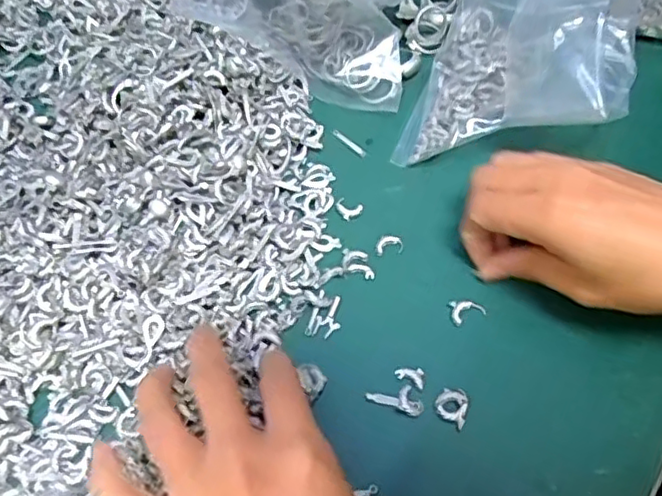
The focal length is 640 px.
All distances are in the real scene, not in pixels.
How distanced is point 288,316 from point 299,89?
144 millimetres

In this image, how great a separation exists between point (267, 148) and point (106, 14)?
15.5cm

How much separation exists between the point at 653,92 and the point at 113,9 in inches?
13.25

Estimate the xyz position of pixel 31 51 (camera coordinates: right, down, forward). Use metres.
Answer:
(-0.186, -0.122, 0.397)

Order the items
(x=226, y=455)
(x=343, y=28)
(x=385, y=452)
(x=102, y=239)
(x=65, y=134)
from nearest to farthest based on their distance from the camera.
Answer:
(x=226, y=455), (x=385, y=452), (x=102, y=239), (x=65, y=134), (x=343, y=28)

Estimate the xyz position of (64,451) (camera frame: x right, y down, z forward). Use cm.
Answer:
(-11.7, 8.9, 28.0)

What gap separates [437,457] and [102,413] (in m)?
0.152

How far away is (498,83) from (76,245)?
248 millimetres

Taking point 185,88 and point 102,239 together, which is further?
point 185,88

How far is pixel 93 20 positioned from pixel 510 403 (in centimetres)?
33.3

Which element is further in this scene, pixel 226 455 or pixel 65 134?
pixel 65 134

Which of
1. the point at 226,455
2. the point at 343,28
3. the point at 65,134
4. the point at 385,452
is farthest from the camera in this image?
the point at 343,28

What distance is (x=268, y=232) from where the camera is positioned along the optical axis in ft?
1.082

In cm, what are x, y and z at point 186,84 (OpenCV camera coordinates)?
(-8.0, -9.1, 35.6)

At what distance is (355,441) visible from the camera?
285 mm

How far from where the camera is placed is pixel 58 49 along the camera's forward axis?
394 mm

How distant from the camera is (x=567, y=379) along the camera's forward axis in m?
0.297

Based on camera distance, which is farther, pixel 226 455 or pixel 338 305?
pixel 338 305

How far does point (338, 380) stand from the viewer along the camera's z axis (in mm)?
298

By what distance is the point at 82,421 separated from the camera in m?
0.287

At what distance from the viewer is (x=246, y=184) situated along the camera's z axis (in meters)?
0.343

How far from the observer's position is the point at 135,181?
33.0cm

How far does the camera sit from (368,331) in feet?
1.023
